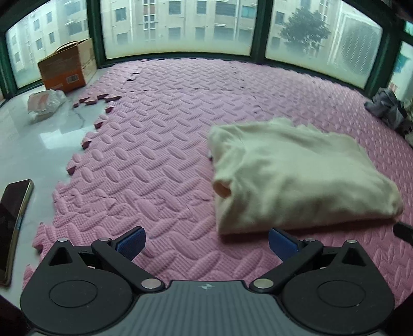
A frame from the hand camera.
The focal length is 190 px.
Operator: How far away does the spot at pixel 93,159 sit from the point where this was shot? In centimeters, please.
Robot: Roughly 23.0 centimeters from the viewpoint.
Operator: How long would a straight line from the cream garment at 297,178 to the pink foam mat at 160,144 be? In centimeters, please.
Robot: The distance is about 17.9 centimeters.
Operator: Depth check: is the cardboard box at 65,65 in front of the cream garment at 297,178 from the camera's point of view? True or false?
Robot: False.
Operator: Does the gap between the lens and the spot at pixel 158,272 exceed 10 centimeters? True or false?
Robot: True.
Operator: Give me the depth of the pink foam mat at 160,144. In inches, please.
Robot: Roughly 10.0 inches from the viewpoint.
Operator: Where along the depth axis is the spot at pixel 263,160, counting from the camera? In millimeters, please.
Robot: Estimated at 192 millimeters.
